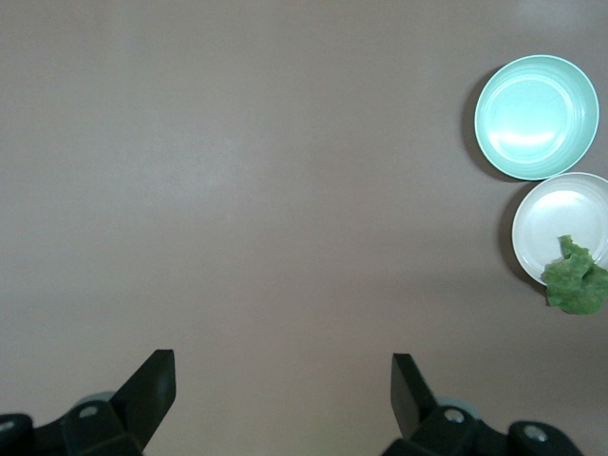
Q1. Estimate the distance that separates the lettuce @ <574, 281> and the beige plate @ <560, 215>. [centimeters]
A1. 11.4 centimeters.

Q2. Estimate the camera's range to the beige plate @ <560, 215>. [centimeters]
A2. 62.6 centimeters.

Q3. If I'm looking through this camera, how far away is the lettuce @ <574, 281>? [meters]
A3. 0.615 meters.

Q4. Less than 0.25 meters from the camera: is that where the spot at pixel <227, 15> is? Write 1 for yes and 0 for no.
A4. 0

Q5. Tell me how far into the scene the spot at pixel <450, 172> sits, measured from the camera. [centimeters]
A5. 62.9 centimeters.

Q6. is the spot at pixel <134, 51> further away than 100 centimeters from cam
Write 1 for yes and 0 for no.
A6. 0

